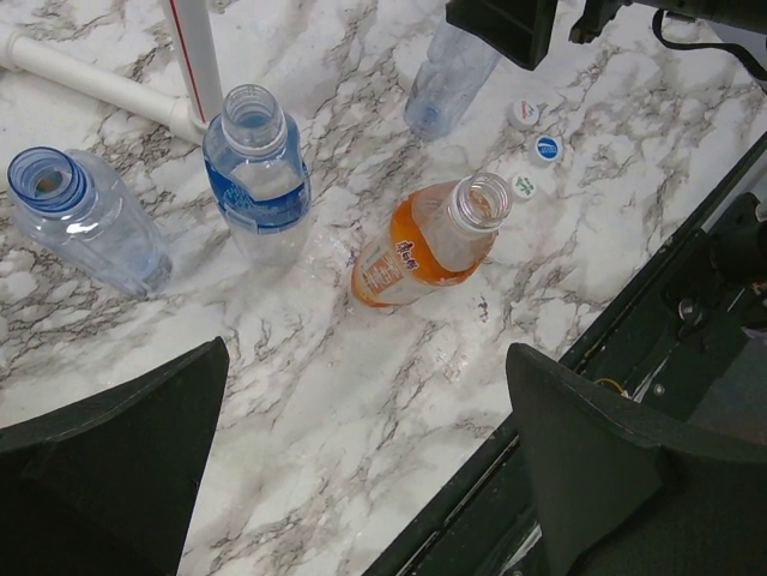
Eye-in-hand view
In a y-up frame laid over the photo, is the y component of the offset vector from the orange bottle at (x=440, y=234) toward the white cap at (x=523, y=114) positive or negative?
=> positive
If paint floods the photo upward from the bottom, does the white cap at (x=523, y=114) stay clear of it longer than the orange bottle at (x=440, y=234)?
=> yes
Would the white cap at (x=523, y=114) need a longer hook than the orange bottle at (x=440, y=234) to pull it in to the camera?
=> yes
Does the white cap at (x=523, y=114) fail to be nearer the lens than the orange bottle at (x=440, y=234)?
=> yes
